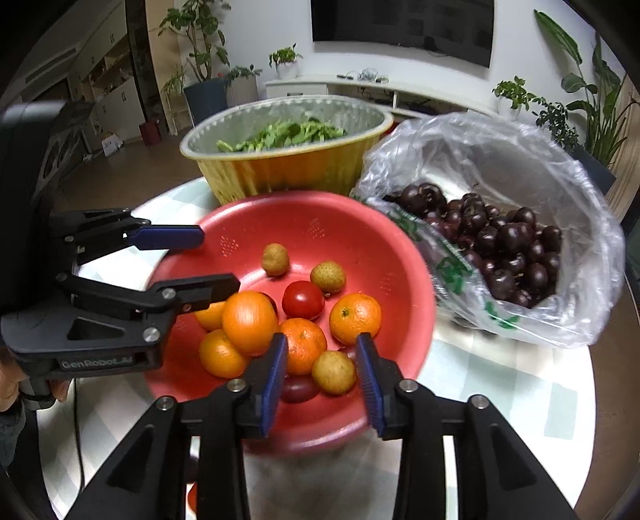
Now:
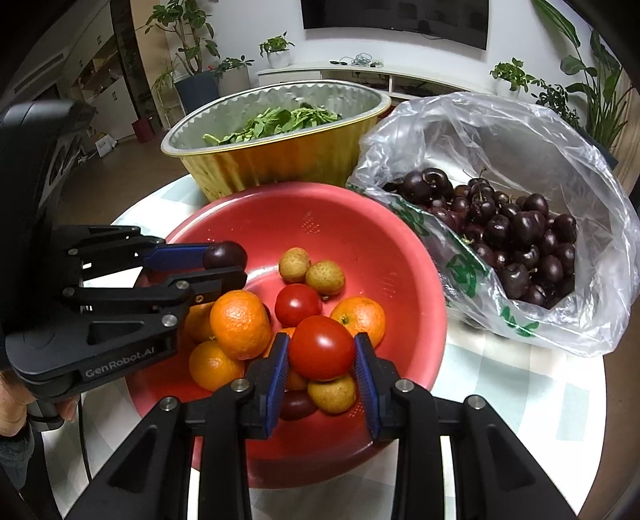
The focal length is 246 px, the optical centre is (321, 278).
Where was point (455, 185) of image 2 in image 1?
[449, 199]
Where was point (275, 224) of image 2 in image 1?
[284, 228]
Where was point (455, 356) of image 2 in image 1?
[445, 352]
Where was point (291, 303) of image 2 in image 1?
[297, 297]
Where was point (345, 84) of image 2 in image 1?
[351, 102]
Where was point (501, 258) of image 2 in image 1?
[490, 265]
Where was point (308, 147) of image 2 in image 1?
[318, 160]
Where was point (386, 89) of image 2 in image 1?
[390, 105]
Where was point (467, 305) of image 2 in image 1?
[456, 304]
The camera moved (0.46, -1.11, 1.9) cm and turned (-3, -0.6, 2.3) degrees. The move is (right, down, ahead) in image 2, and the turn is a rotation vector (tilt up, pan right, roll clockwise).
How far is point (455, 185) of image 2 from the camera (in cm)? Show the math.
Match in image 1: (449, 199)
Lens distortion: too large to triangulate
Estimated depth ≈ 23.9 cm
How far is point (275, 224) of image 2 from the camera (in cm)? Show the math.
Match in image 1: (284, 228)
Lens distortion: small
Without the rotation = (284, 228) rotated by (3, 0.6, -2.3) degrees = (284, 216)
Disparity in x = 284 - 275 = 9 px, too small to triangulate
Estimated depth ≈ 19.1 cm
